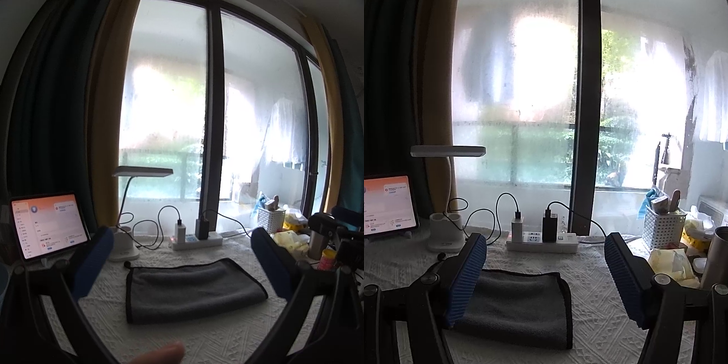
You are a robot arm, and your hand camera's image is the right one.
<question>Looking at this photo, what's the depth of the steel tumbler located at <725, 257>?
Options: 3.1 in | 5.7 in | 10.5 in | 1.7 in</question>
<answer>10.5 in</answer>
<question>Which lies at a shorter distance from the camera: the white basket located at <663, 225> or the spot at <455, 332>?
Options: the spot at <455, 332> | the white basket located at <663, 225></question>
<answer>the spot at <455, 332></answer>
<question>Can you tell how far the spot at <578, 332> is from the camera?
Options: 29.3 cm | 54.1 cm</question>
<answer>29.3 cm</answer>
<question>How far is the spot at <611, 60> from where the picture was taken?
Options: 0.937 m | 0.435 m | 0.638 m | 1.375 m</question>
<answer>0.638 m</answer>
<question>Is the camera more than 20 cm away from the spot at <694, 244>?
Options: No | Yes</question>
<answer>Yes</answer>
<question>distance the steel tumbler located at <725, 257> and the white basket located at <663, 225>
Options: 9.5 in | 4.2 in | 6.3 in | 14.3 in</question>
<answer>9.5 in</answer>
